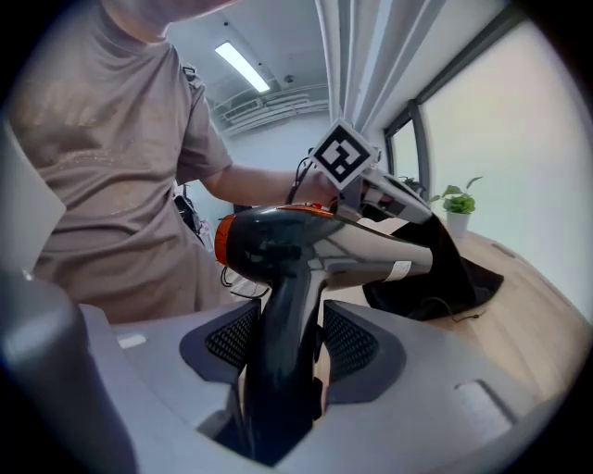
The distance between the camera and the spot at column 324, row 180 comes out to 0.21 meters.
The distance between the lens and the spot at column 323, row 133 is 2.66 meters.
From the lens, the spot at column 284, row 143 is about 2.94 meters away.
The depth at the spot at column 245, row 151 is 3.24 meters.
